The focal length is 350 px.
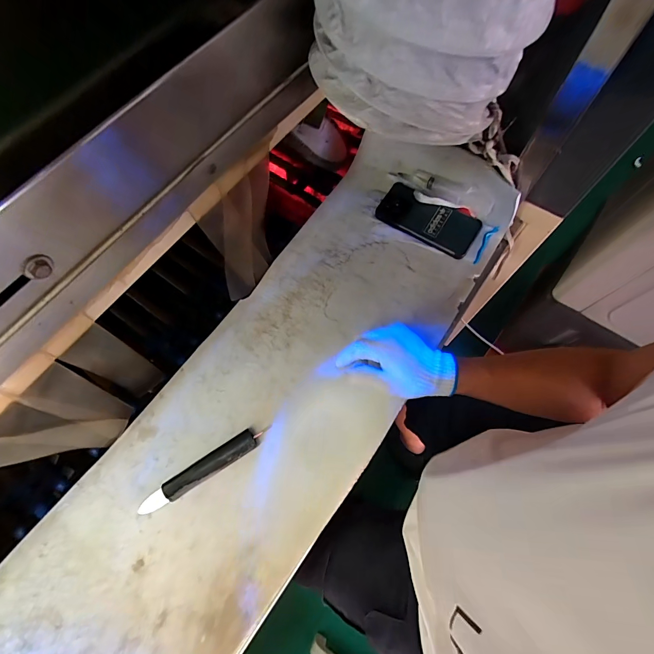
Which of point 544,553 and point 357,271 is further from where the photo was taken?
point 357,271

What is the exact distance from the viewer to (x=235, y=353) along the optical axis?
0.54 metres

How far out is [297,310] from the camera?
0.56 metres

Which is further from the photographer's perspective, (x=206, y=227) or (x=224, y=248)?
(x=224, y=248)

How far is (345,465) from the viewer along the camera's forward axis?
1.599 feet

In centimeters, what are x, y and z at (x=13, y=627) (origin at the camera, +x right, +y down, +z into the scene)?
(-37.9, 36.4, 42.6)

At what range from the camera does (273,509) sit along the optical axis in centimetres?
45.8

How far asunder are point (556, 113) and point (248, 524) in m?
0.65

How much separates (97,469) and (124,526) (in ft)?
0.28

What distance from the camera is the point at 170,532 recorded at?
45.4 centimetres

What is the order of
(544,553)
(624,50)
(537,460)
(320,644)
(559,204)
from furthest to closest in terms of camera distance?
1. (320,644)
2. (559,204)
3. (624,50)
4. (537,460)
5. (544,553)

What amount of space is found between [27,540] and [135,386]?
229mm

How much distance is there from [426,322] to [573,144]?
307mm

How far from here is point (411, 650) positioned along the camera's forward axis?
0.48 meters

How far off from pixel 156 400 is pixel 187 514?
6.43 inches

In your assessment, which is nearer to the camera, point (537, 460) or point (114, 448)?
point (537, 460)

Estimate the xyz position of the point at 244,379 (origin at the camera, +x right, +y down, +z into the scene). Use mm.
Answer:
(-122, 79, 525)

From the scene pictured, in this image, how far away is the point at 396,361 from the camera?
45.0 cm

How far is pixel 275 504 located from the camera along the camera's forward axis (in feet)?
1.51

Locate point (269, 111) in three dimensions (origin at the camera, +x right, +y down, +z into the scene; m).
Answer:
(-0.069, -0.258, 0.422)

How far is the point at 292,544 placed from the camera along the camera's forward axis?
443 millimetres

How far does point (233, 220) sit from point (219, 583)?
1.489 feet

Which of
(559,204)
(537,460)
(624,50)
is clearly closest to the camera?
(537,460)
